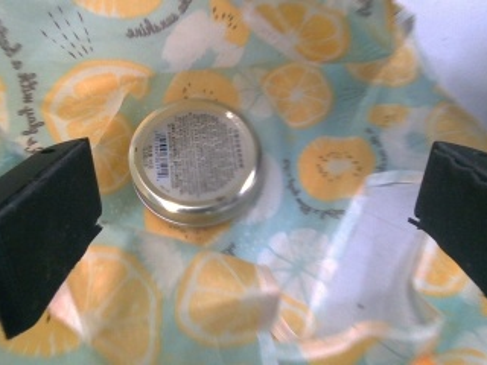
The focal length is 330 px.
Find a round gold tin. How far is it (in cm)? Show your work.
Pixel: (195, 161)
Endpoints: (134, 180), (258, 145)
Size in the image = sqrt((258 - 134)^2 + (180 - 145)^2) = 129 px
True size ≈ 6.8 cm
Depth = focal length * true size / size in the image = 330 * 6.8 / 129 = 17.4 cm
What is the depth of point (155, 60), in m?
0.221
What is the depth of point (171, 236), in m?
0.175
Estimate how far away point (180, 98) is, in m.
0.207
